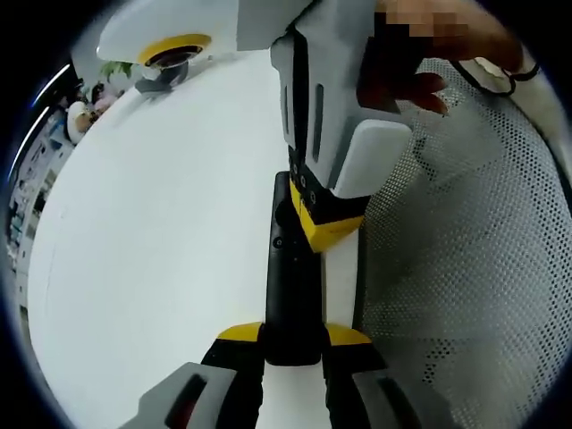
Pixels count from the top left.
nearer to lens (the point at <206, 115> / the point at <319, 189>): the point at <319, 189>
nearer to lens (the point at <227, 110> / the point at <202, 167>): the point at <202, 167>
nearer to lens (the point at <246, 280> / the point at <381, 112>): the point at <381, 112>
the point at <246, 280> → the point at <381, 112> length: 13.5 cm
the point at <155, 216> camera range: 16.0 cm
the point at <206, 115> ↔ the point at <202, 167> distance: 12.4 cm
